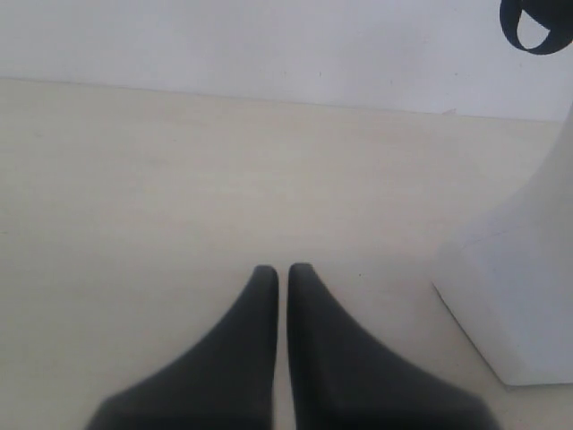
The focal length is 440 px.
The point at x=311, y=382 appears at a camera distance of 6.4 centimetres.
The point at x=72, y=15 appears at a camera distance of 55.2 centimetres.
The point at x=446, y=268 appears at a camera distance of 31.1 centimetres.
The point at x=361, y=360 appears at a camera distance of 7.0 centimetres.
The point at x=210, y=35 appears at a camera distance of 58.0 centimetres.
